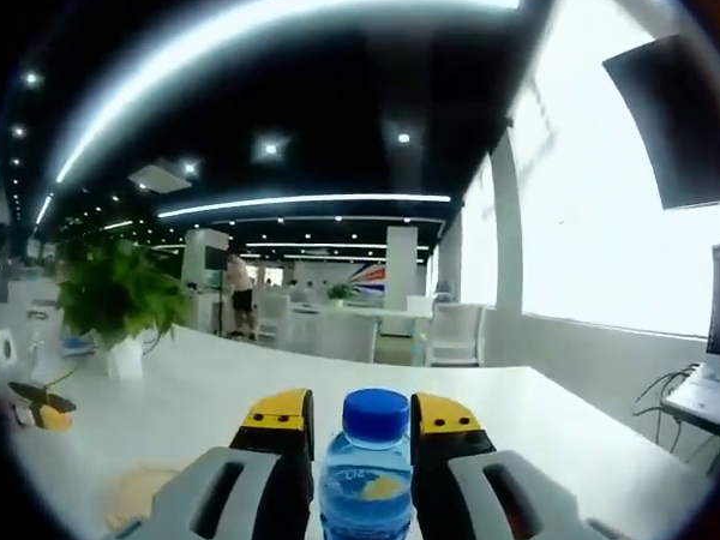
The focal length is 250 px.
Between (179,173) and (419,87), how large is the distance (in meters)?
3.637

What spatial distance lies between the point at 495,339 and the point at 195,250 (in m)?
5.236

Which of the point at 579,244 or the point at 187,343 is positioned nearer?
the point at 187,343

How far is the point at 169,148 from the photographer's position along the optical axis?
2.469 metres

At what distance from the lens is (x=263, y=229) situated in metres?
5.061

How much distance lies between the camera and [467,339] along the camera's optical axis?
1.954 meters

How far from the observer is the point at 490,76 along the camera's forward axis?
1.578 m

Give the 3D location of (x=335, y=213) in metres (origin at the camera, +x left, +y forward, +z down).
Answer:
(0.461, 4.670, -1.068)

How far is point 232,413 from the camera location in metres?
0.416

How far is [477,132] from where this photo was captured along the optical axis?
2402 mm

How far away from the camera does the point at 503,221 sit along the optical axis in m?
2.251

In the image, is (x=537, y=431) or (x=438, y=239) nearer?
(x=537, y=431)

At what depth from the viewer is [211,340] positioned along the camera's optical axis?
99.2 centimetres

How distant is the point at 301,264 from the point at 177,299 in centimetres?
446.0

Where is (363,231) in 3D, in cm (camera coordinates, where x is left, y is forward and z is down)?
(-6.0, 505.1, -78.0)

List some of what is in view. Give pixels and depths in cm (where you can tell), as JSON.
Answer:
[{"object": "person", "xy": [239, 289], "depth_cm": 377.9}, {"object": "white table", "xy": [185, 389], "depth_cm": 45.9}, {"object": "potted plant", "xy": [113, 305]}]

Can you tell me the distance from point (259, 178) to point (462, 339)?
3.503 metres

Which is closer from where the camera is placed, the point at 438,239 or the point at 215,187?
the point at 215,187
